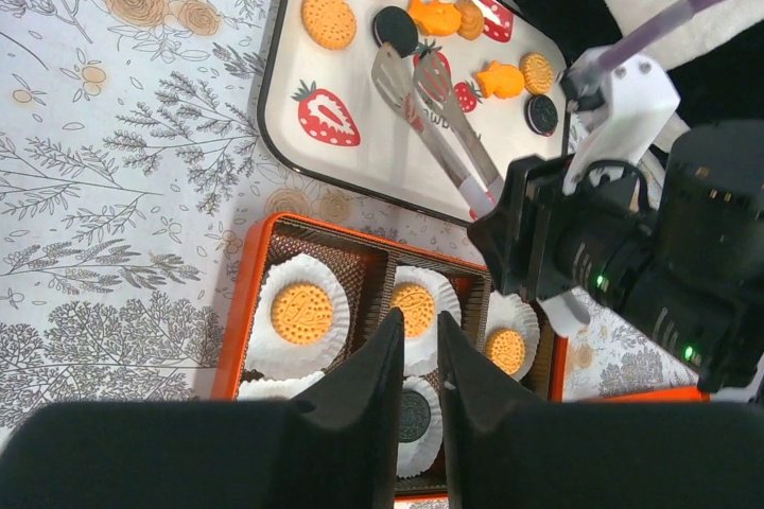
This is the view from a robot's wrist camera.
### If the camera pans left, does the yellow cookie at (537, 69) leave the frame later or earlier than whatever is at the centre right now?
earlier

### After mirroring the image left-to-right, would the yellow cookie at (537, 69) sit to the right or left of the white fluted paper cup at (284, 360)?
left

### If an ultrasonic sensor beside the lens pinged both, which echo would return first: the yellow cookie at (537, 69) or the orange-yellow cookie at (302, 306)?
the orange-yellow cookie

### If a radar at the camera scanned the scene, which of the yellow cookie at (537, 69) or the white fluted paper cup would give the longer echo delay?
the yellow cookie

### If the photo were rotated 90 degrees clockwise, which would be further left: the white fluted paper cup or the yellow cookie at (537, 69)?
the white fluted paper cup

